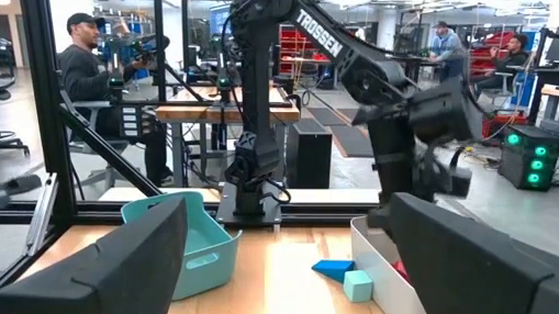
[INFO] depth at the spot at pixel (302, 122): 2.89 m
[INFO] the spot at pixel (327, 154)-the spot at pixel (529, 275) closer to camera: The spot at pixel (529, 275)
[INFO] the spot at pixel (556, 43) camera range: 3.59 m
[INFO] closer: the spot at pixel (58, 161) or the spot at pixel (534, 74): The spot at pixel (58, 161)
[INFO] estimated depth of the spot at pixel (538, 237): 2.32 m
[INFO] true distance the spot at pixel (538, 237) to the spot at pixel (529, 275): 2.80 m
